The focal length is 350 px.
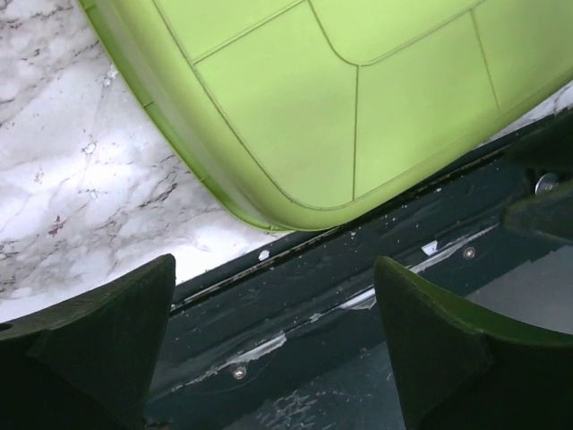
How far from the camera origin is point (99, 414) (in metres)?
0.09

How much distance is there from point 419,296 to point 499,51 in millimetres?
179

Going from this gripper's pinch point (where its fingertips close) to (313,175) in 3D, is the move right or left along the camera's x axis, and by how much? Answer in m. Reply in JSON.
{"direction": "right", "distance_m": 0.020}

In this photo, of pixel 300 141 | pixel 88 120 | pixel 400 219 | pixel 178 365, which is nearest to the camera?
pixel 300 141

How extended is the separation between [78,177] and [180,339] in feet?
0.47

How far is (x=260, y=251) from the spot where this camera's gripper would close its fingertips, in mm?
134

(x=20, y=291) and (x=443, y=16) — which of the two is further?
(x=20, y=291)

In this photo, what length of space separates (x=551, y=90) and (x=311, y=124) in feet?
0.53

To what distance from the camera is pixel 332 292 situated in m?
0.31

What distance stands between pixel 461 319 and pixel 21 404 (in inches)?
3.60

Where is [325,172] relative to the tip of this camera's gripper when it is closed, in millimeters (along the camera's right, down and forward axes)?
(26, -44, 43)

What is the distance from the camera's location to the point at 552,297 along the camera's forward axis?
0.39 meters

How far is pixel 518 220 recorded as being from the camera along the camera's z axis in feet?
0.55

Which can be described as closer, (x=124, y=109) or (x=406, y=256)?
(x=124, y=109)

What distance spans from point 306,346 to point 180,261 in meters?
0.14

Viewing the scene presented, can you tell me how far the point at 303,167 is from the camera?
0.616 ft

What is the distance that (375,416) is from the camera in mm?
367

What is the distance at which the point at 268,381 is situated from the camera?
1.036ft

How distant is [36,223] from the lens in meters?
0.23

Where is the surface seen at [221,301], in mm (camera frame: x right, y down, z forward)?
(-55, 66, 284)

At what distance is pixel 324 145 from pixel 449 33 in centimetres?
9.3

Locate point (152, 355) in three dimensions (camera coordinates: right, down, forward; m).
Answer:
(-0.049, 0.049, 0.125)

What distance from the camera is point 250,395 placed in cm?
31.5

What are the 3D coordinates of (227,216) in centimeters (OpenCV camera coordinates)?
(-4.7, -0.2, 26.6)

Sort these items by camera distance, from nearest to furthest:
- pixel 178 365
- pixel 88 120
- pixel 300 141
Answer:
pixel 300 141
pixel 88 120
pixel 178 365

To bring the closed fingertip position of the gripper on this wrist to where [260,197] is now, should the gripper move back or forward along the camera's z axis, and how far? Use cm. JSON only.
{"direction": "forward", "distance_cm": 4.1}

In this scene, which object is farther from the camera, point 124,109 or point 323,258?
point 323,258
